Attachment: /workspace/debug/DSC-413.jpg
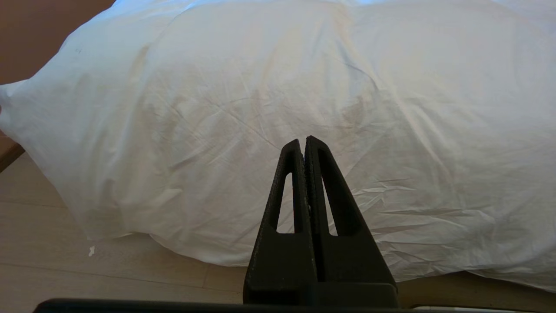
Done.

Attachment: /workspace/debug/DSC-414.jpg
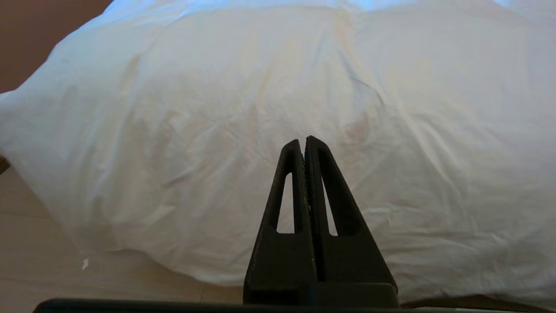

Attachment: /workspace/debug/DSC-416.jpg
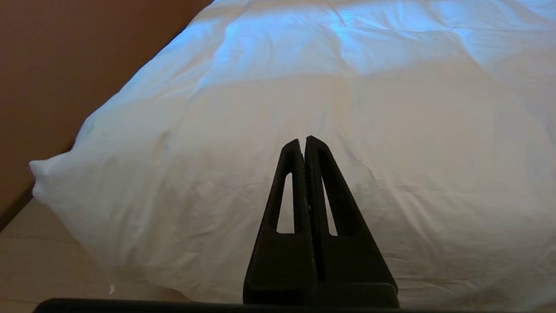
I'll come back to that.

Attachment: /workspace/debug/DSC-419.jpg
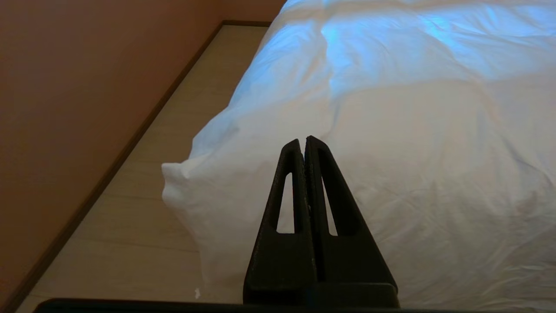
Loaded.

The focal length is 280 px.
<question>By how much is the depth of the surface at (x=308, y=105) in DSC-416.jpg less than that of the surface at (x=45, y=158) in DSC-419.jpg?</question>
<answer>36.6 cm</answer>
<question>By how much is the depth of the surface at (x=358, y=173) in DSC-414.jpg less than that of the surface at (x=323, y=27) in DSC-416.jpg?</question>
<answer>41.2 cm</answer>
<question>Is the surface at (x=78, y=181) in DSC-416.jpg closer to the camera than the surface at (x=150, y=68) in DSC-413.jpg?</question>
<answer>no</answer>
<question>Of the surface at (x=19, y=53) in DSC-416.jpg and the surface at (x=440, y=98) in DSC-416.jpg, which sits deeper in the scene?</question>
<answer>the surface at (x=19, y=53) in DSC-416.jpg</answer>
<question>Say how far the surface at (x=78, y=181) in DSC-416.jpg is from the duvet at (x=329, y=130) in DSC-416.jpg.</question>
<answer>47.6 cm</answer>
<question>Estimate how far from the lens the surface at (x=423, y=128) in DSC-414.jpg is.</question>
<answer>36.5 cm</answer>
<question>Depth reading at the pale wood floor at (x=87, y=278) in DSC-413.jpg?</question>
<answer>76.1 cm</answer>
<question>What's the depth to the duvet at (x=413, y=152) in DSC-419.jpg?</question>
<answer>47.7 cm</answer>
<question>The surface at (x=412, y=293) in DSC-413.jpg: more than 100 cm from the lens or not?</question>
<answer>no</answer>
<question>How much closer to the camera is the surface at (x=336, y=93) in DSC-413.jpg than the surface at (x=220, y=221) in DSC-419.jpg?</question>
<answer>13.4 cm</answer>
